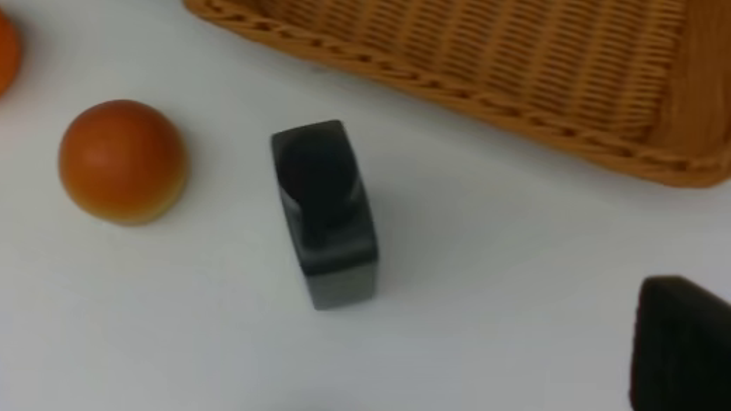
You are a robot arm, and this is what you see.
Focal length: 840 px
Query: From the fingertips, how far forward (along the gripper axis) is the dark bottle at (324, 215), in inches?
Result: Around 7.5in forward.
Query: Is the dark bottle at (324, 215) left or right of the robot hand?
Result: I'm going with right.
